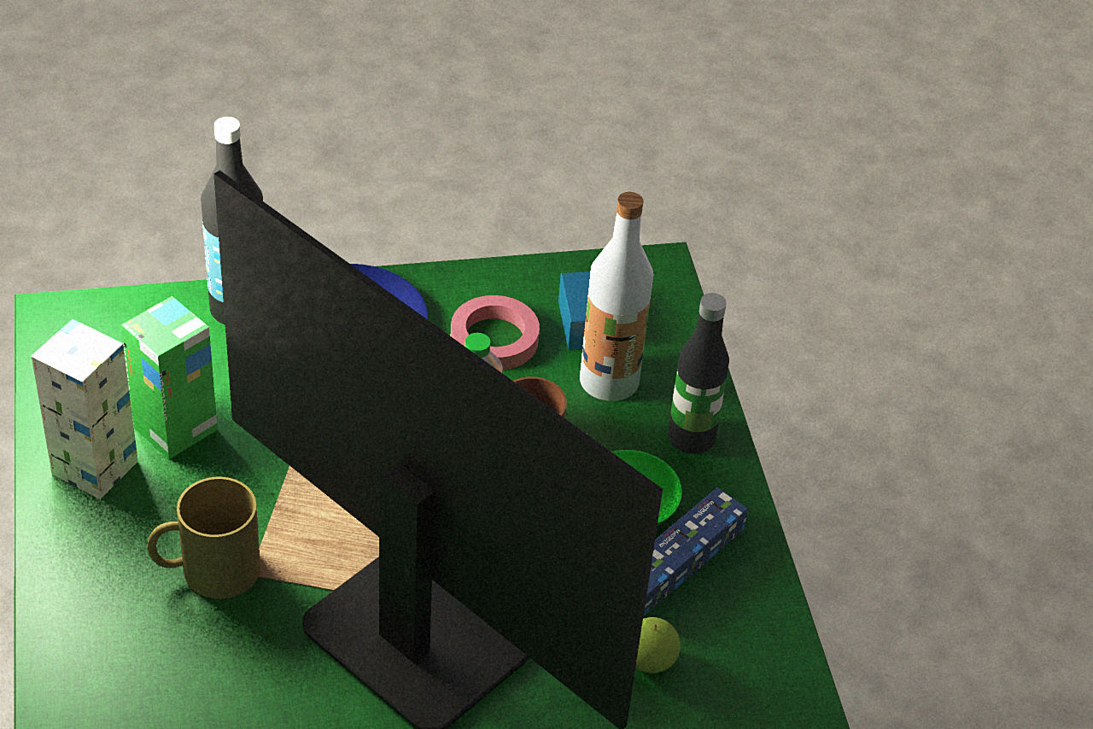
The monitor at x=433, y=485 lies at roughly 206 cm from the camera.
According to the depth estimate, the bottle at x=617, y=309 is 244 cm from the camera.
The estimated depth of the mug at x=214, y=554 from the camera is 224 cm.
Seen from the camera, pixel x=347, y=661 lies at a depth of 224 cm.
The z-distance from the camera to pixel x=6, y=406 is 361 cm.
